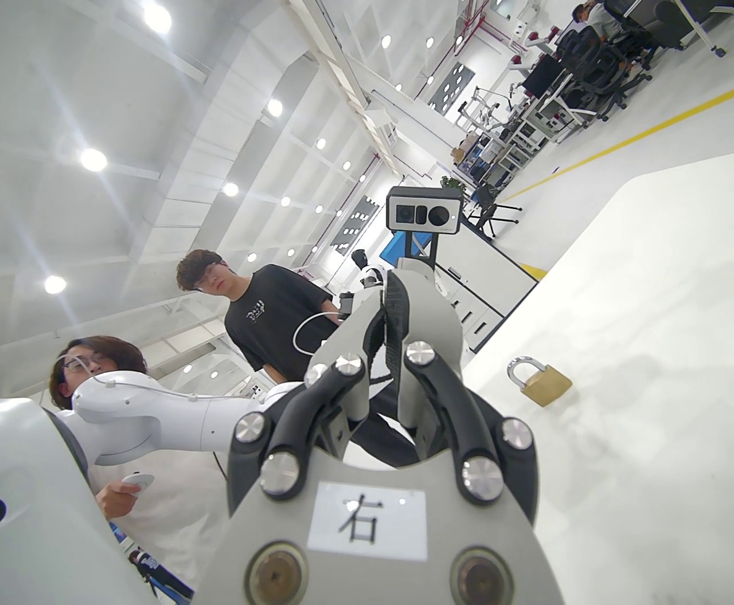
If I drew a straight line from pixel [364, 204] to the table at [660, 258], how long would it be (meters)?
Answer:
It's about 6.008 m.
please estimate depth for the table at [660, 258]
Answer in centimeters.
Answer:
Roughly 28.7 cm.
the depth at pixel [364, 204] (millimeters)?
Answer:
5994 mm from the camera.
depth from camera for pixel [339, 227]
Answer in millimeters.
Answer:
About 6031 mm from the camera.
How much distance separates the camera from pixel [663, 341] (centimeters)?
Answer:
22.6 cm or so.
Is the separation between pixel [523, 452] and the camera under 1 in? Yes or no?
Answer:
No.
